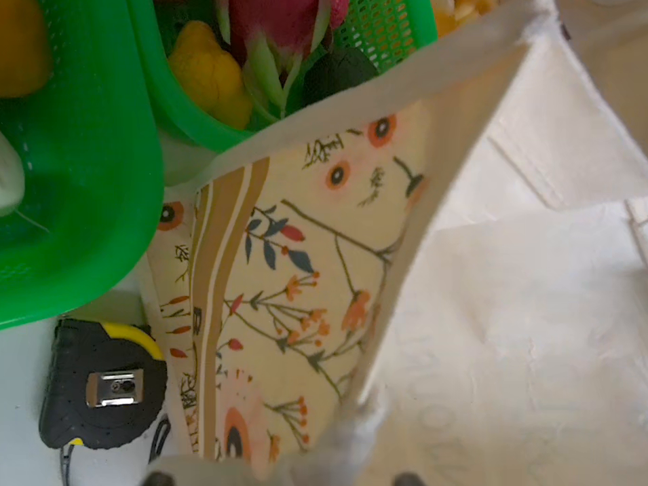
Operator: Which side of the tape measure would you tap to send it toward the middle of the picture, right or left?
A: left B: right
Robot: A
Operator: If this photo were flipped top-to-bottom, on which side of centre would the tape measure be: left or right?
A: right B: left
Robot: B
